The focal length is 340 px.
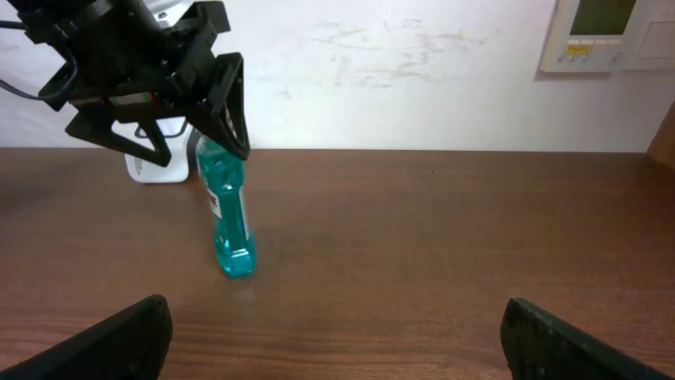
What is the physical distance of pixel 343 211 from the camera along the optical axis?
17.60 inches

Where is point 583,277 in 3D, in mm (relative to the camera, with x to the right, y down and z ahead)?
(253, 89, 343)

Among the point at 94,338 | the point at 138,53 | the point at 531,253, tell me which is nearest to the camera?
the point at 94,338

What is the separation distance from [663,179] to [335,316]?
1.889 feet

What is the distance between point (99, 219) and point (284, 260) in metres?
0.258

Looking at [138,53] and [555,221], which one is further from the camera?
[555,221]

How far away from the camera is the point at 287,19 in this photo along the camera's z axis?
52.7 centimetres

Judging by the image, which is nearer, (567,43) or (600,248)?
(600,248)

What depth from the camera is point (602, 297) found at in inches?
12.59

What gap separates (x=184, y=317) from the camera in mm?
299

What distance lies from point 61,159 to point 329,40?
1.655 feet

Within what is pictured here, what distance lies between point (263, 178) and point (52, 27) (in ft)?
1.193

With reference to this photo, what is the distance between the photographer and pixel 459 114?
0.597m

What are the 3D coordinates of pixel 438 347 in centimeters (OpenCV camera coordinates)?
(8.3, 12.7, 27.3)

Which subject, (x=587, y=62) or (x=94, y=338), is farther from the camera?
(x=587, y=62)

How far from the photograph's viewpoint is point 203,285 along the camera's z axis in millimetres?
332

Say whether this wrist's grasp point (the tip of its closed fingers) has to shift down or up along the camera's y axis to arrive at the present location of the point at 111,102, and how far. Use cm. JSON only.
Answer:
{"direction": "up", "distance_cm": 8.7}

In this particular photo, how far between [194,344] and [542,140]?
0.635 meters

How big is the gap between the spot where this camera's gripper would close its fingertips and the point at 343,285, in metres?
0.246

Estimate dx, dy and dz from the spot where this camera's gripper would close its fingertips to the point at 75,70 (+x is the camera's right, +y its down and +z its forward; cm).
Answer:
(-14.8, -10.3, 9.8)

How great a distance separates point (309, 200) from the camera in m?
0.474

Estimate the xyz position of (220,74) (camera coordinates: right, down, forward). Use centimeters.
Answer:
(-7.5, -7.6, 22.5)

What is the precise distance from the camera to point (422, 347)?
27.3 cm

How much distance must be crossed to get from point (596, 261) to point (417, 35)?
1.282 feet

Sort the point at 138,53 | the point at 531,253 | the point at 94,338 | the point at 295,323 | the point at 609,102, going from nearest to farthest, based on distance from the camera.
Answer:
1. the point at 94,338
2. the point at 138,53
3. the point at 295,323
4. the point at 531,253
5. the point at 609,102

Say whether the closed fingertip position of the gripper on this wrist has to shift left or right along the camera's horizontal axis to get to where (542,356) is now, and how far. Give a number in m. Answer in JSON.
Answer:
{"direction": "right", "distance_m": 0.047}

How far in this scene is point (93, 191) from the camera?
0.491 metres
